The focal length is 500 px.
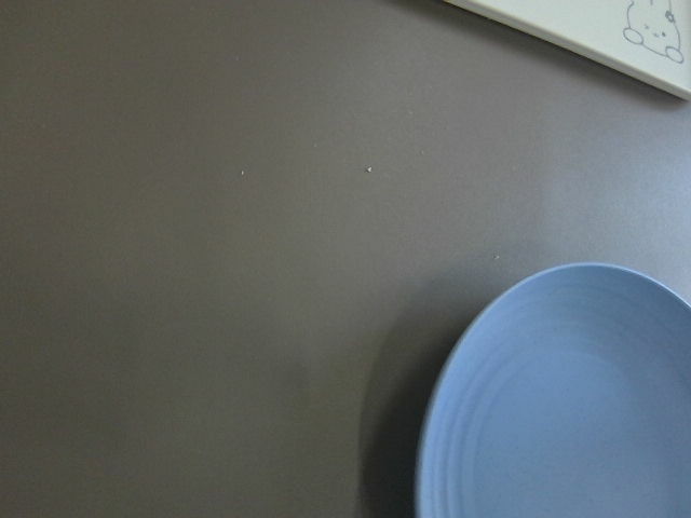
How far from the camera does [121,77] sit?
22.8 cm

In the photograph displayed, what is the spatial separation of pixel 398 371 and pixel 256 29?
0.188 metres

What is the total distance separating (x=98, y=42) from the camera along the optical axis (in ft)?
0.747

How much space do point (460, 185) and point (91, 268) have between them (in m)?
0.191

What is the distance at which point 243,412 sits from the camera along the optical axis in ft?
0.710

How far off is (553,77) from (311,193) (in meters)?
0.191

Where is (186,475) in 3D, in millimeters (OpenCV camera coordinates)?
(-65, 87, 203)

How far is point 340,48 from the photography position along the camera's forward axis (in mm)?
273

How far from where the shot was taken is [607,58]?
336mm

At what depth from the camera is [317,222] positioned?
0.247 meters

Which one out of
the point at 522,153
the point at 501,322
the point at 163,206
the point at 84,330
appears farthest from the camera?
the point at 522,153

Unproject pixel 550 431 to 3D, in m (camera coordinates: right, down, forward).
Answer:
(0.108, 0.089, 0.265)

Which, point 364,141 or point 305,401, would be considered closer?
point 305,401

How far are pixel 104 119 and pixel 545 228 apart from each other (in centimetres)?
24.1

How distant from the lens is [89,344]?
20.1 centimetres

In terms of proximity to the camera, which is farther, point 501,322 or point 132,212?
point 501,322

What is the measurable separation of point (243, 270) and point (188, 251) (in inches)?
1.00

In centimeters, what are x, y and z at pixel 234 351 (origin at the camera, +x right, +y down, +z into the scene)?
(-4.9, 3.9, 22.0)

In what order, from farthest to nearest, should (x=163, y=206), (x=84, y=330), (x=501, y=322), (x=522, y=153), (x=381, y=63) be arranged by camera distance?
(x=522, y=153) → (x=381, y=63) → (x=501, y=322) → (x=163, y=206) → (x=84, y=330)

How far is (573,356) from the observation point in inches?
10.99

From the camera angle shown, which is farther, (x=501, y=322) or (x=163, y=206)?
(x=501, y=322)

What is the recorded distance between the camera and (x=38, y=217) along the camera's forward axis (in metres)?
0.204

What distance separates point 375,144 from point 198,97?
92 mm
